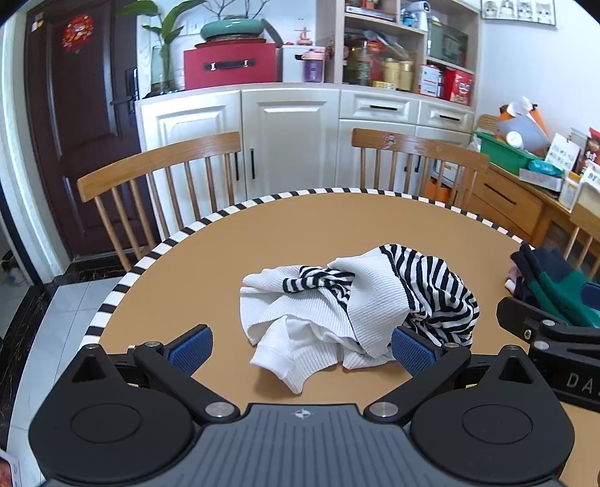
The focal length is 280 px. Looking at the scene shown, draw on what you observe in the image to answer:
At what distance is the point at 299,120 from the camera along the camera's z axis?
41.72 inches

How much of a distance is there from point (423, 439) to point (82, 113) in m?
1.869

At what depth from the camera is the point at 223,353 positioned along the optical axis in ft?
1.051

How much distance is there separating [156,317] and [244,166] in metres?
0.906

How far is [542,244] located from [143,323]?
1.131 metres

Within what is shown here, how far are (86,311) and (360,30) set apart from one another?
7.451ft

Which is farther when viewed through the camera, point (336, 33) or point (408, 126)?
point (408, 126)

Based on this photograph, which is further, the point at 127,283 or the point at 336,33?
the point at 336,33

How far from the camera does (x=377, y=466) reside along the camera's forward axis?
0.043 m

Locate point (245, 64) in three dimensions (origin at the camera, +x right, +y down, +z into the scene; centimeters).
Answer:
(-23.4, -81.6, 94.5)

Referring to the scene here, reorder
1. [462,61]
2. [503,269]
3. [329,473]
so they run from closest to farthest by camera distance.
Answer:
1. [329,473]
2. [503,269]
3. [462,61]

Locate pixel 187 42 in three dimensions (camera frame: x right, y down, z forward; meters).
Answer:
(-0.517, -0.992, 0.913)

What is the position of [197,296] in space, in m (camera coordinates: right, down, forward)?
(-0.152, 0.051, 0.393)

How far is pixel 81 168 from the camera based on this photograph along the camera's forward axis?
1271 millimetres

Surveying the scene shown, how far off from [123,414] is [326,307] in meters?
0.276

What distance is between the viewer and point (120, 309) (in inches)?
14.05

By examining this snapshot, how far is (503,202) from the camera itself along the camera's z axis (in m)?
0.852

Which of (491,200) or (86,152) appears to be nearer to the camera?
(491,200)

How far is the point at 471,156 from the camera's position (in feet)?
2.460

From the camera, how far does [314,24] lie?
3.557 feet

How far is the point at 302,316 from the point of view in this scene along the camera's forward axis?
29.9 cm

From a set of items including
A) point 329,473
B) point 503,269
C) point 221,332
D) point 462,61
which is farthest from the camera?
point 462,61

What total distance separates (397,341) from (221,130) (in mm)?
1108
